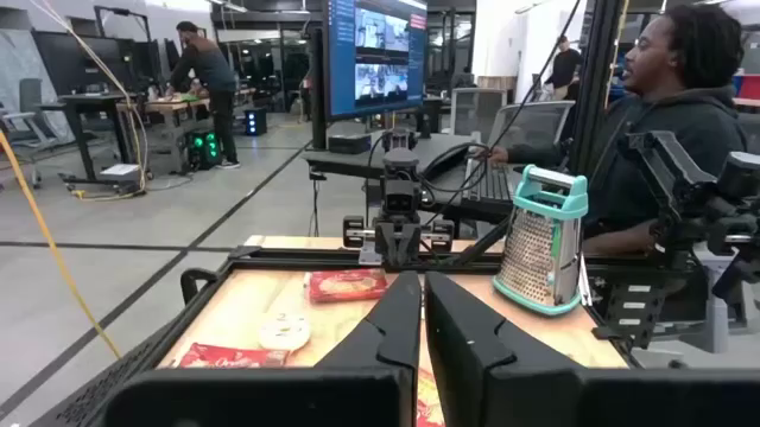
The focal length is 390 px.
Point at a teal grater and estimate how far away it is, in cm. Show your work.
Position in the image: (537, 278)
Endpoints: (531, 309), (563, 174)
Span in pixels = √((563 - 531)² + (309 - 174)²) = 139 px
Physical span ≈ 24.5 cm
Distance = focal length × physical span / span in pixels = 390 × 24.5 / 139 = 68.7 cm
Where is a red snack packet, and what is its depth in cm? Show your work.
Position in the image: (204, 356)
Endpoints: (184, 355), (286, 355)
Span in pixels = 286 - 184 = 102 px
Physical span ≈ 15.4 cm
Distance = focal length × physical span / span in pixels = 390 × 15.4 / 102 = 58.9 cm
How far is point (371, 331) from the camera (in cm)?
7.1
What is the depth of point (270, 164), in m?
4.798
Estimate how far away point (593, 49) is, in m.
0.664
